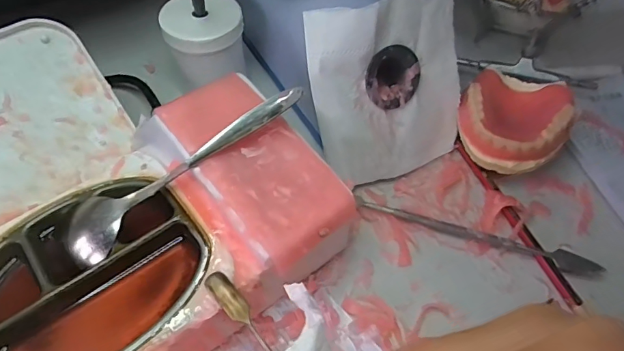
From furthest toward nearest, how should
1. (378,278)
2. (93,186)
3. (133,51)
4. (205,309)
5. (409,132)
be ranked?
(133,51) > (409,132) > (378,278) > (93,186) > (205,309)

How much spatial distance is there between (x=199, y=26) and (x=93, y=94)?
3.17 inches

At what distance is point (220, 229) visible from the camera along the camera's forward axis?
9.03 inches

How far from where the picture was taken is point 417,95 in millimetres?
294

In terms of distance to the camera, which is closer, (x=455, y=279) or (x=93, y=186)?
(x=93, y=186)

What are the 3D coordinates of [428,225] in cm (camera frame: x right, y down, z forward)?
(7.5, 3.2, 28.8)

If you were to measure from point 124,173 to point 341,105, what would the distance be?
13.1cm

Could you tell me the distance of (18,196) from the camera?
258mm

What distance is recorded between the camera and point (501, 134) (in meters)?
0.28

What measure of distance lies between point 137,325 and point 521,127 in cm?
25.1

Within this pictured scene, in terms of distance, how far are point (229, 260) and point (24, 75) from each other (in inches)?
6.73

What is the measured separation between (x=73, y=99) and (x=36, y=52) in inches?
1.31

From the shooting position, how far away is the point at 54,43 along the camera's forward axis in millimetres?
273

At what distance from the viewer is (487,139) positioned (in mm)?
284

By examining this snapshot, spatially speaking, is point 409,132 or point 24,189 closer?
point 24,189

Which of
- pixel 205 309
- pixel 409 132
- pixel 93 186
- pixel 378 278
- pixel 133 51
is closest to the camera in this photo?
pixel 205 309

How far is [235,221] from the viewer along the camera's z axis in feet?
0.73

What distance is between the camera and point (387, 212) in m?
0.29

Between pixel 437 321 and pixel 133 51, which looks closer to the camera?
pixel 437 321

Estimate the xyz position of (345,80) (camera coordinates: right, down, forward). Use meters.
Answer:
(0.020, -0.056, 0.266)

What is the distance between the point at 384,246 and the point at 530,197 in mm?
111

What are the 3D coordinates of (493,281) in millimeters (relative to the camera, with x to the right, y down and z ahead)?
(111, 65, 276)

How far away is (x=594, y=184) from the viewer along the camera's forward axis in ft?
1.02
